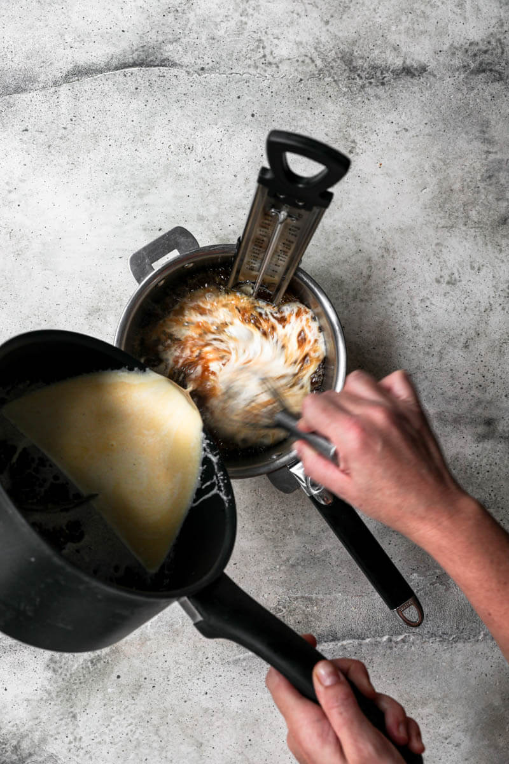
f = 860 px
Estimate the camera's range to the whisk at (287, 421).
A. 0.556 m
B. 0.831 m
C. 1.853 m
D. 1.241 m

A. 0.556 m

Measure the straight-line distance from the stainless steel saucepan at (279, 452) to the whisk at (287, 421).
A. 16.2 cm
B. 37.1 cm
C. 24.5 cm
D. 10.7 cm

D. 10.7 cm

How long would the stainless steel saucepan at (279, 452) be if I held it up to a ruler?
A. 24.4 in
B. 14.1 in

B. 14.1 in

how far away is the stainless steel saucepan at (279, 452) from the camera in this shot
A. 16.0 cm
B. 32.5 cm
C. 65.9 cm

C. 65.9 cm

